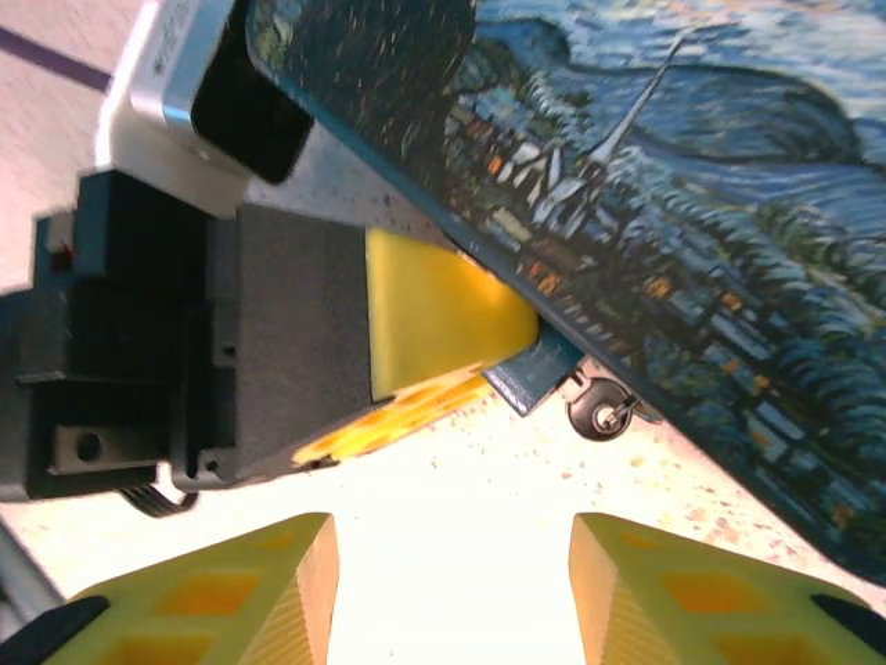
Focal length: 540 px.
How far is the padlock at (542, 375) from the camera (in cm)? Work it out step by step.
Real size ≈ 1.1 cm
Endpoints: (522, 352), (556, 390)
Size in pixels = √((556 − 522)² + (390 − 352)²) = 51 px
Depth = focal length × real size ÷ size in pixels = 540 × 1.1 ÷ 51 = 11.6 cm
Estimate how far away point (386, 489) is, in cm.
19.4
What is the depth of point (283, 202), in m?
0.228
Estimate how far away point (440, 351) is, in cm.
10.9
